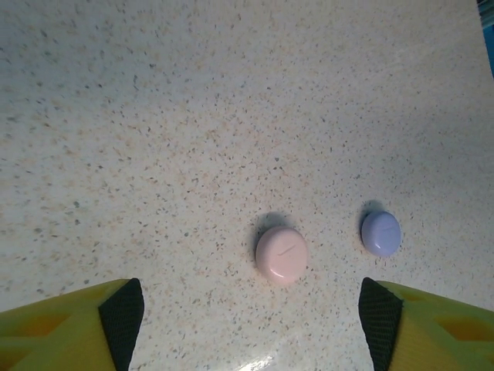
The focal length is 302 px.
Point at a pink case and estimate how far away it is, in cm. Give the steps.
Pixel: (281, 253)
Endpoints: (281, 226), (281, 284)
Size in pixels = 284 - 226 = 58 px
Physical size ≈ 4.7 cm
Depth = focal length · physical size / size in pixels = 302 · 4.7 / 58 = 24.5 cm
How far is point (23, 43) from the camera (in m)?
0.199
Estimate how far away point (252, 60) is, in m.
0.287
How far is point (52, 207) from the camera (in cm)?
19.5
